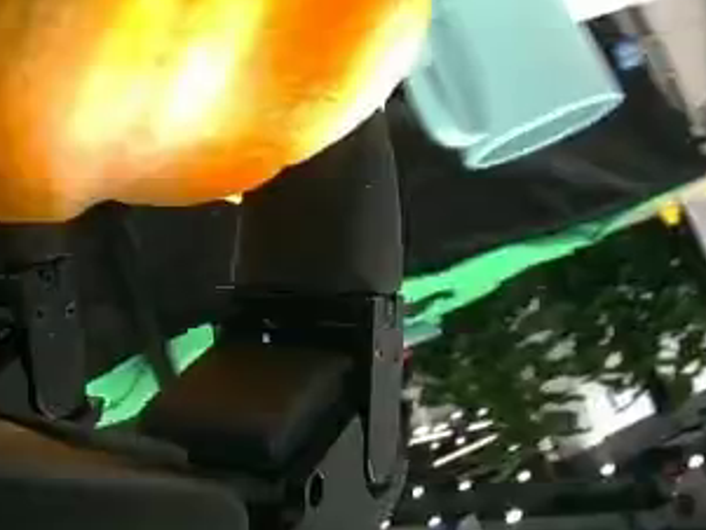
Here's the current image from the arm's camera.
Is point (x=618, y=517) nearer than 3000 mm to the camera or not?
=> no
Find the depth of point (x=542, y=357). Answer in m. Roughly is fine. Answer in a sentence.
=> The distance from the camera to point (x=542, y=357) is 4.28 m.
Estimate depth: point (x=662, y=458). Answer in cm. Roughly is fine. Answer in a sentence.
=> From the lens, point (x=662, y=458) is about 500 cm away.
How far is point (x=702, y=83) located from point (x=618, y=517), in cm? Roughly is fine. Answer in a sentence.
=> The distance from point (x=702, y=83) to point (x=618, y=517) is 360 cm.
